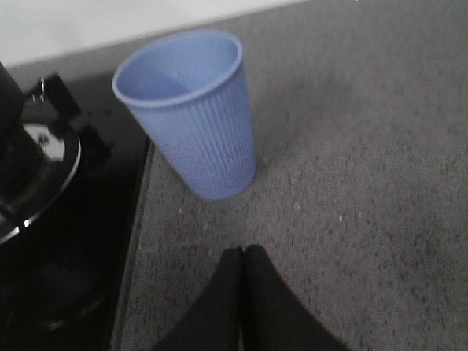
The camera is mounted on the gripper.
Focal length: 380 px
**Would a 10 inches advance of the TCP along its approach vector fall short of the cup?**
No

**For the tool to point directly at the cup, does it move up or down in the camera picture? Tell me briefly.**
Move the hand up.

**On which side, left or right, of the fingers is the cup? Tell me briefly.**
For the cup, it's left.

